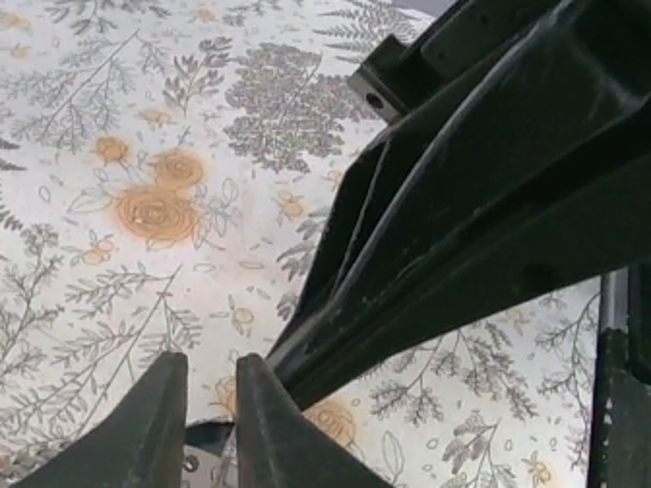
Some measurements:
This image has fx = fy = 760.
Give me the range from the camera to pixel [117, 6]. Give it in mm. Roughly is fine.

approx. 526 mm

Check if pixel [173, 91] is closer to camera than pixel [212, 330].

no

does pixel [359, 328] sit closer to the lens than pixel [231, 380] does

yes

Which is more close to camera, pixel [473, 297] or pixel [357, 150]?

pixel [473, 297]

